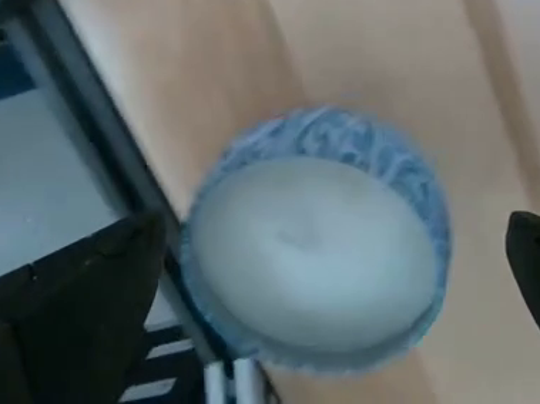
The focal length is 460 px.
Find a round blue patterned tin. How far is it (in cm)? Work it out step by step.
Location: (331, 134)
Opposite edges: (191, 213), (448, 265)
Span in the image = √((448 - 191)² + (265 - 213)²) = 262 px
Physical span ≈ 5.5 cm
Depth = focal length · physical span / span in the image = 460 · 5.5 / 262 = 9.7 cm
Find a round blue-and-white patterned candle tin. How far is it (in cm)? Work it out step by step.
Location: (315, 242)
Opposite edges: (192, 209), (447, 270)
Span in the image = √((447 - 192)² + (270 - 209)²) = 262 px
Physical span ≈ 5.5 cm
Depth = focal length · physical span / span in the image = 460 · 5.5 / 262 = 9.7 cm
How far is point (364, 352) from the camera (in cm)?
10.2
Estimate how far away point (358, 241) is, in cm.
9.3
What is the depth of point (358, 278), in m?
0.096
